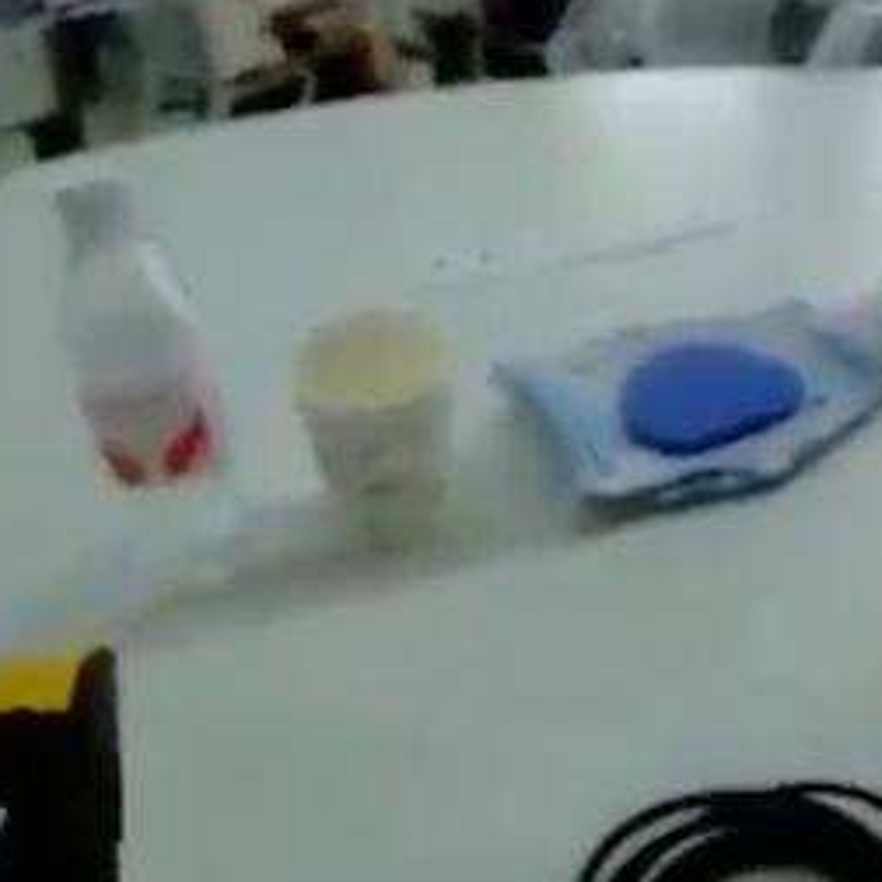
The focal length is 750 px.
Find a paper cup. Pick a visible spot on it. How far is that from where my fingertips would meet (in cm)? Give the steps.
Where the fingertips would meet: pixel (529, 627), depth ~ 12.4 cm
Paper cup: pixel (369, 369), depth ~ 30.2 cm
Forward = object depth - fingertip depth = 30.2 - 12.4 = 17.8 cm
Right of the fingertips ~ -7.0 cm
Down from the fingertips ~ -3.9 cm
Total distance = sqrt(forward**2 + right**2 + down**2) = sqrt(17.8**2 + (-7.0)**2 + (-3.9)**2) = 19.5 cm
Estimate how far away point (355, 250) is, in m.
0.567
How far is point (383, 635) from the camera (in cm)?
26.7
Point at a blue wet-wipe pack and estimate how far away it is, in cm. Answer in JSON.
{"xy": [666, 414], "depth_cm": 37.2}
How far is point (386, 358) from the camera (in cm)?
30.6
